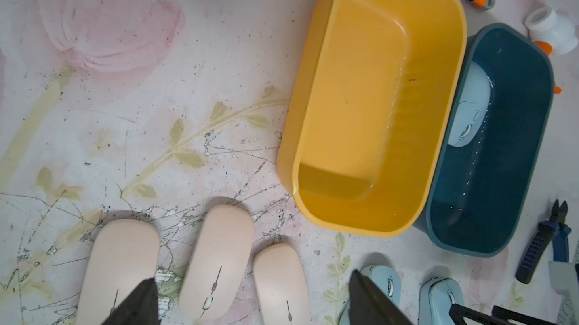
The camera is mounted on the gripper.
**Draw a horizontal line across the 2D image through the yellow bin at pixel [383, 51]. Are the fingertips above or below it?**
below

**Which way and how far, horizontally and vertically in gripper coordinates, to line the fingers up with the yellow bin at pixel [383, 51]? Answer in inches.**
6.0 in to the right, then 1.4 in up

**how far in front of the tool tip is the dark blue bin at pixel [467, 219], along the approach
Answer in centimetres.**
22.5 cm

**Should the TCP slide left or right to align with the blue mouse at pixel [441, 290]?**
right

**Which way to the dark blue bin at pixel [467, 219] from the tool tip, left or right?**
right

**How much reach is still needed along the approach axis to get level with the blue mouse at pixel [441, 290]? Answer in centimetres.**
17.9 cm

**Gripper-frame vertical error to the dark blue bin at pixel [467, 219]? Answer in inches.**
6.7 in down

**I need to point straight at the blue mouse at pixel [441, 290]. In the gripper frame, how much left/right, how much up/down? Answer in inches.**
10.1 in to the right, then 9.7 in down

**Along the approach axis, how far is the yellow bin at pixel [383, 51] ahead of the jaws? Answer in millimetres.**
268 mm

